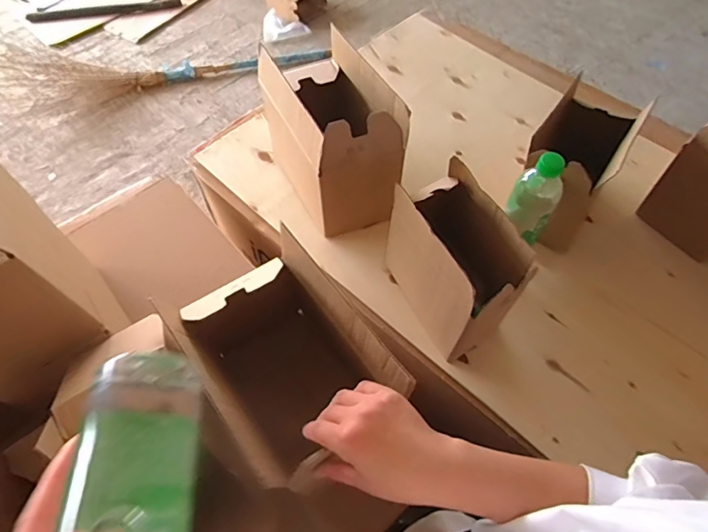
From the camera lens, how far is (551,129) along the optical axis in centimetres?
81.9

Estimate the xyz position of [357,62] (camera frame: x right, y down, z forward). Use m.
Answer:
(0.005, -0.305, 0.707)

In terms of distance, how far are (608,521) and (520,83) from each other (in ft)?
3.09

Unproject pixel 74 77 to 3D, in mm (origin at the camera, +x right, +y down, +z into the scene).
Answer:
(-1357, -916, 2293)

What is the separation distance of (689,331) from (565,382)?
224mm

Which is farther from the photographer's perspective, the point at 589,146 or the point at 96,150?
the point at 96,150

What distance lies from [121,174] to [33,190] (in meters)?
0.35

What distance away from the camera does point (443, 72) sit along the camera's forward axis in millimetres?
1055

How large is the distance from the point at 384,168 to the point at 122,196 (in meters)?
0.49

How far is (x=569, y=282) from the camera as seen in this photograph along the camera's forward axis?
75.7 cm

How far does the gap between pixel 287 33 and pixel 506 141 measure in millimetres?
2081

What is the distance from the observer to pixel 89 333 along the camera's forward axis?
0.53 metres

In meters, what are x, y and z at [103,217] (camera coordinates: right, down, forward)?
(-0.438, -0.084, 0.826)

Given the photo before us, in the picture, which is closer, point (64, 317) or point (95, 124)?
point (64, 317)

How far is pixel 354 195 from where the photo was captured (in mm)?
720

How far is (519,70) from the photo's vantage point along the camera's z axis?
1056 mm

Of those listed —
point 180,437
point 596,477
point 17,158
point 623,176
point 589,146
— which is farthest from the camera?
point 17,158

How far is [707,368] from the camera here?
0.68 m

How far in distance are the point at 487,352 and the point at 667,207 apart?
40.9cm

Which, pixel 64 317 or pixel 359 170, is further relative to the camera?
pixel 359 170

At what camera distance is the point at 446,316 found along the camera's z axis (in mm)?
637

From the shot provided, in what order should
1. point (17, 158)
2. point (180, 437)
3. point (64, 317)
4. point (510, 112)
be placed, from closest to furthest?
point (180, 437) → point (64, 317) → point (510, 112) → point (17, 158)

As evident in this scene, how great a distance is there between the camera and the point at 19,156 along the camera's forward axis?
82.62 inches
